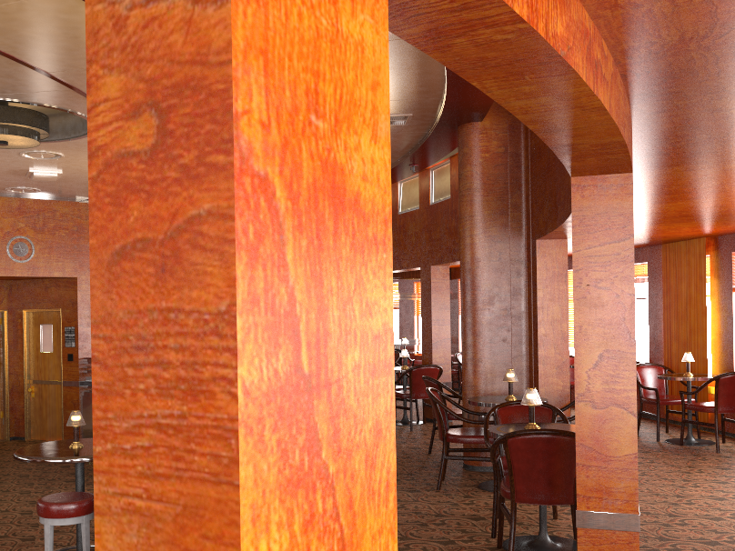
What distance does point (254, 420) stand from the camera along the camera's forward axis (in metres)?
0.92

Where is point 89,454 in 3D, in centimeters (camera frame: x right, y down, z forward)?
(-181, 116, 514)

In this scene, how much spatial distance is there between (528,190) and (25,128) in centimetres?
444

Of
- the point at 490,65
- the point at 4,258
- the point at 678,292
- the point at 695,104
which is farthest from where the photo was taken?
the point at 4,258

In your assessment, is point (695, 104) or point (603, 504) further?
point (603, 504)

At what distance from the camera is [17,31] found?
492cm

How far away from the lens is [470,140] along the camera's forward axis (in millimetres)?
7402

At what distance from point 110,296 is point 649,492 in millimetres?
6132

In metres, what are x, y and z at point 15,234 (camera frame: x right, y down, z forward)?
(-4.92, -0.58, 11.15)

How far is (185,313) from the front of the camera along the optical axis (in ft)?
3.13

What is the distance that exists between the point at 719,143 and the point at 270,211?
3.64 metres

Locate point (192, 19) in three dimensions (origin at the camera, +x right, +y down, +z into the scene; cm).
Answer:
(-21, -30, 96)

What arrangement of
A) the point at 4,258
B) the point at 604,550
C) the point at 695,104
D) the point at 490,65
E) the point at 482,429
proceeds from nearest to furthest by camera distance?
the point at 490,65
the point at 695,104
the point at 604,550
the point at 482,429
the point at 4,258

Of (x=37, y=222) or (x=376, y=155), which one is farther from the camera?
(x=37, y=222)

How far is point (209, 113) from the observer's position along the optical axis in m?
0.94

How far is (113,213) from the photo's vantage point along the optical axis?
1.03m

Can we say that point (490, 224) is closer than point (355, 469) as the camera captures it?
No

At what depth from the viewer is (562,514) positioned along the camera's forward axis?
5690mm

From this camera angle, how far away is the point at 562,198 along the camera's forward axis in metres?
5.73

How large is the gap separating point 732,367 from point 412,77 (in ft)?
17.5

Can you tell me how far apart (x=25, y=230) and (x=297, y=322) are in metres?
11.3

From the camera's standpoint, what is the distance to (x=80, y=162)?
356 inches

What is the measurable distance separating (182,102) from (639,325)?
35.4ft
